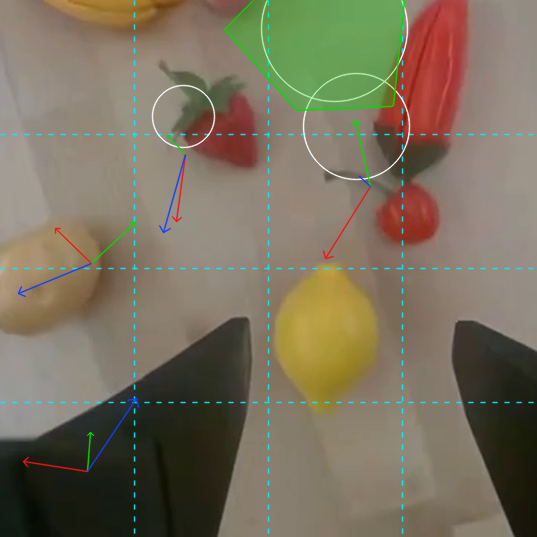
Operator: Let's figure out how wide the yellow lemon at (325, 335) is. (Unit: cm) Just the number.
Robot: 4.5
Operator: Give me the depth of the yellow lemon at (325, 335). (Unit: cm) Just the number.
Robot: 18.6
